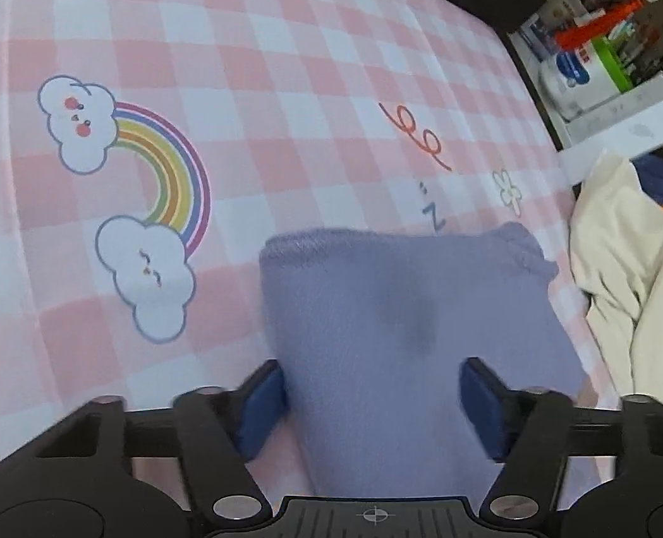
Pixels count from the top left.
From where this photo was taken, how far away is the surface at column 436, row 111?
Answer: 310 millimeters from the camera.
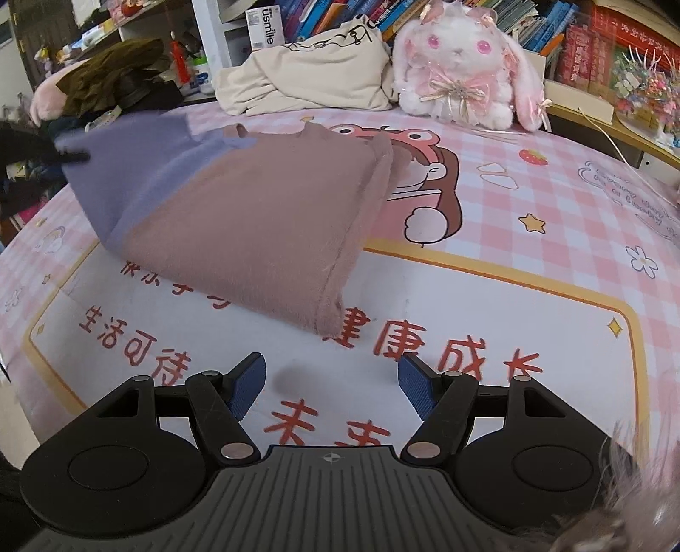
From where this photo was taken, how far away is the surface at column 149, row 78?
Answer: 579 millimeters from the camera.
